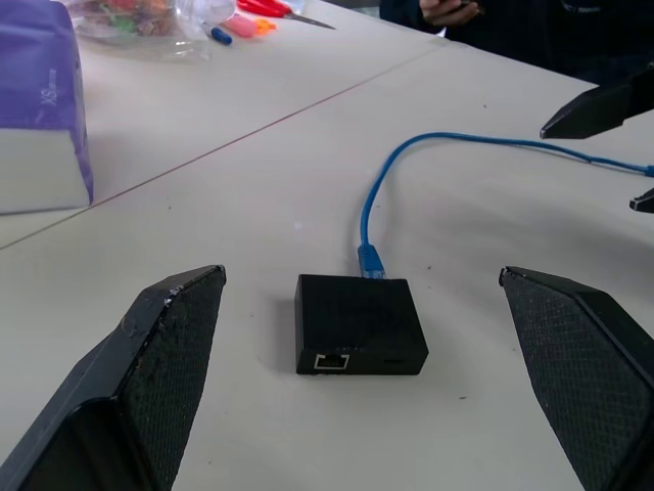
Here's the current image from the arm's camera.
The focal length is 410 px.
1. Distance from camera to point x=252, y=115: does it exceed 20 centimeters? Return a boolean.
True
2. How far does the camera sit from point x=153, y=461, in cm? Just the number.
6.3
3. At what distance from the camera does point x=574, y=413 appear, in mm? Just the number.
72
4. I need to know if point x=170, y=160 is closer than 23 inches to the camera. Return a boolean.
True
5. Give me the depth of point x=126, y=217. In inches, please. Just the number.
8.5
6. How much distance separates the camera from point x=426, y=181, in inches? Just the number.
11.5
